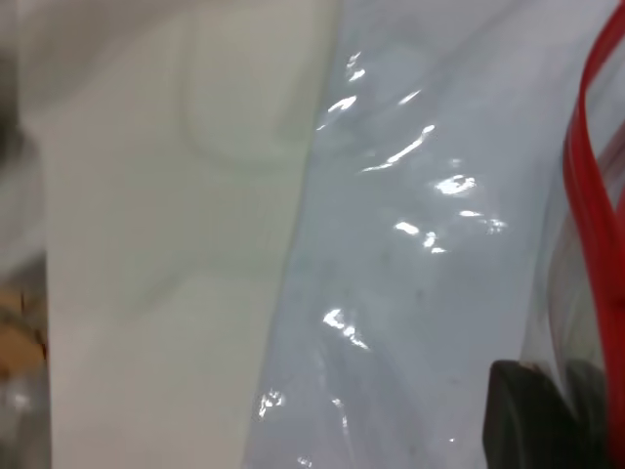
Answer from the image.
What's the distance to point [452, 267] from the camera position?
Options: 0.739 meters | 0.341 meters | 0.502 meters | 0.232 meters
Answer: 0.232 meters
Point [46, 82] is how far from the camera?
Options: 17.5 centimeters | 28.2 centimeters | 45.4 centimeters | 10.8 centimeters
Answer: 45.4 centimeters
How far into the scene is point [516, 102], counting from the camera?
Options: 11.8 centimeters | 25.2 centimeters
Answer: 25.2 centimeters
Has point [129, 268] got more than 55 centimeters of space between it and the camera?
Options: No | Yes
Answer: No
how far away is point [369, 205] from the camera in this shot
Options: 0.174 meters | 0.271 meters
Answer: 0.271 meters
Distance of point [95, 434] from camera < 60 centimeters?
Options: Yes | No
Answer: Yes
